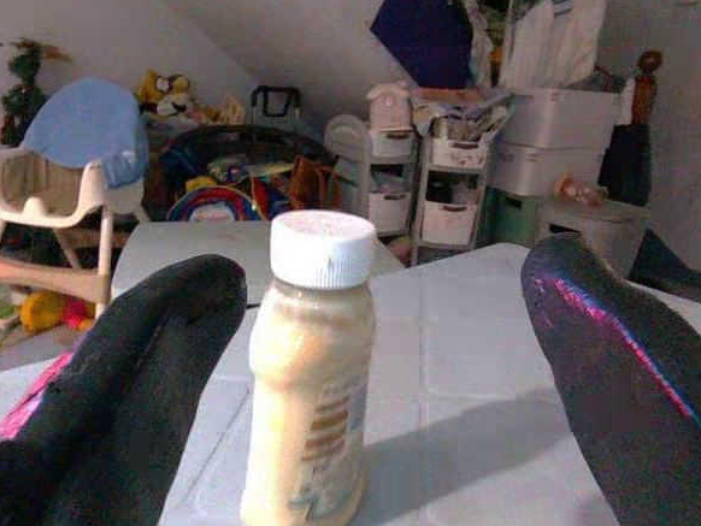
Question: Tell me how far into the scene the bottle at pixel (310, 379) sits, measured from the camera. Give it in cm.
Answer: Around 17.3 centimeters

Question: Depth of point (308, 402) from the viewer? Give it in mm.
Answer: Around 176 millimeters

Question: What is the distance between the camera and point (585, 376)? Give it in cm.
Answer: Around 7.9 centimeters

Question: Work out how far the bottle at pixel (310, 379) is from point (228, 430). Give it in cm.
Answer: Around 12.4 centimeters

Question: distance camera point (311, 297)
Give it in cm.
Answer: Around 17.1 centimeters

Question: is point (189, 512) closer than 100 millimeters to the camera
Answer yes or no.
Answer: No

